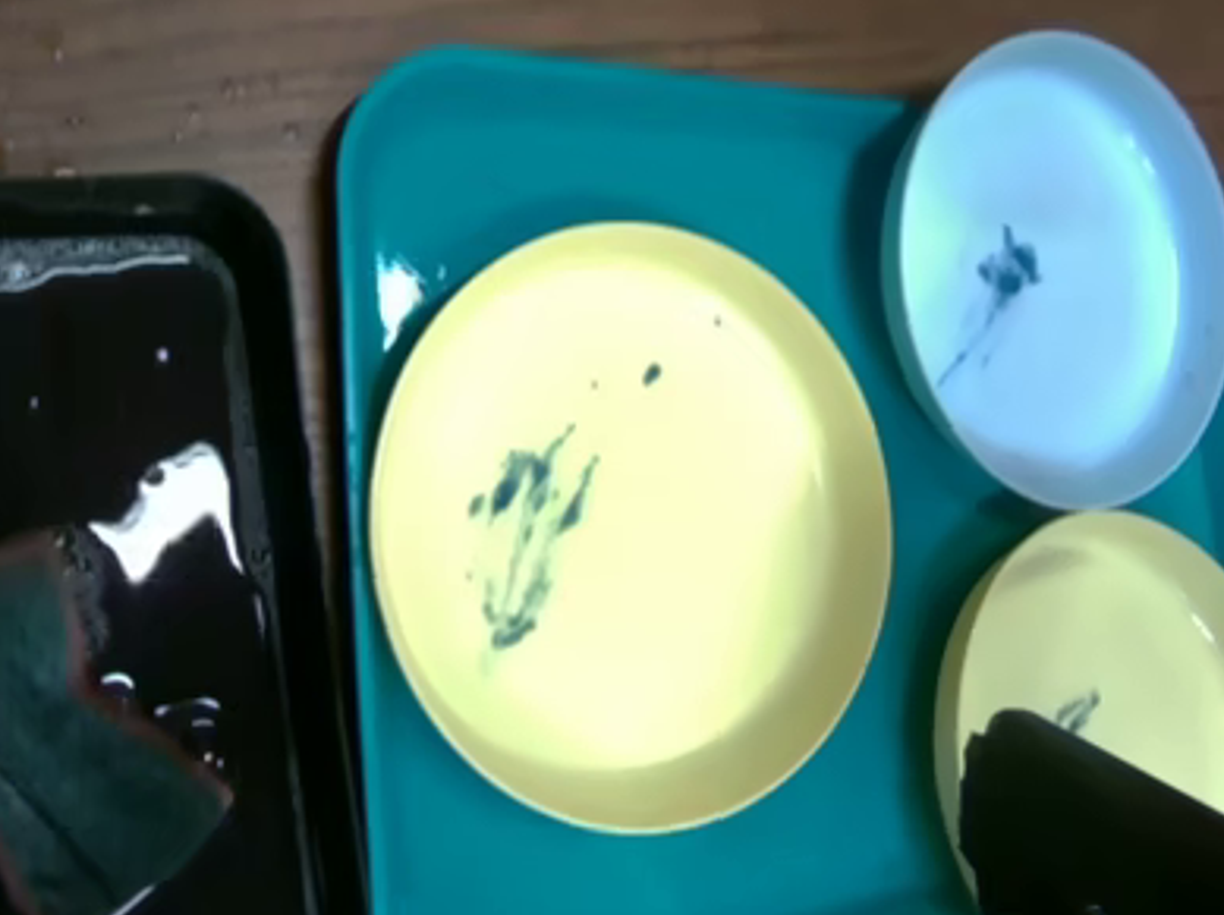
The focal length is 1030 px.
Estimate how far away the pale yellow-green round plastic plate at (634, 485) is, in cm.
31.9
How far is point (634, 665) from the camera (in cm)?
32.6
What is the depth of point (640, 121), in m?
0.354
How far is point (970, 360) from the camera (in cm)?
39.4
